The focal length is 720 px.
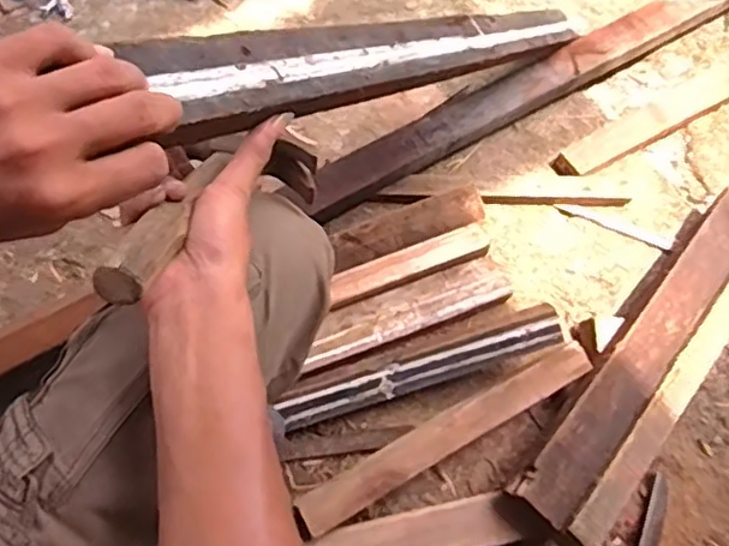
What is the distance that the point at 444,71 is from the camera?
0.671 metres

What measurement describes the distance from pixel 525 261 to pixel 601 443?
0.930 feet

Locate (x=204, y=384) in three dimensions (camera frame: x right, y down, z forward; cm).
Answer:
(-8.6, 5.9, 38.4)

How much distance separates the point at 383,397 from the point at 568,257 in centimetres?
34.8

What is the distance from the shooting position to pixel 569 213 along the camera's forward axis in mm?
1060

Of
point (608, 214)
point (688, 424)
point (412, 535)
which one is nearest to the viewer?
point (412, 535)

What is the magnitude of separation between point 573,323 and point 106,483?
0.699 m

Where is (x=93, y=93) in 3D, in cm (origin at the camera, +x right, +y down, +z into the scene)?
(-11.3, -7.5, 28.8)

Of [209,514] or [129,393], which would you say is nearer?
[209,514]

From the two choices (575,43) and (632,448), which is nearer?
(632,448)

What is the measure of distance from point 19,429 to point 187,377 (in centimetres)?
15.0

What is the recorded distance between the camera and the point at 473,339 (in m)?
0.891

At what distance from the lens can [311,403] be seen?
0.885 m

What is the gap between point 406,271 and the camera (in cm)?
93.7

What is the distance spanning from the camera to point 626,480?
2.670ft

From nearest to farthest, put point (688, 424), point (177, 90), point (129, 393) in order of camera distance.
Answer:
point (177, 90)
point (129, 393)
point (688, 424)

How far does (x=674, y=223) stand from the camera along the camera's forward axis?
1071 mm

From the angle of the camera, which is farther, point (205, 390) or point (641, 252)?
point (641, 252)

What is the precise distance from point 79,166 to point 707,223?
0.917 m

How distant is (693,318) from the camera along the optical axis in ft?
3.088

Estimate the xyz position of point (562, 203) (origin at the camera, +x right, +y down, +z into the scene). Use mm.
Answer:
(280, -101, 1045)

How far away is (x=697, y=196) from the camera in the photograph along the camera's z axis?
1.100 metres

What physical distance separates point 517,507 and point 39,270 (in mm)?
683
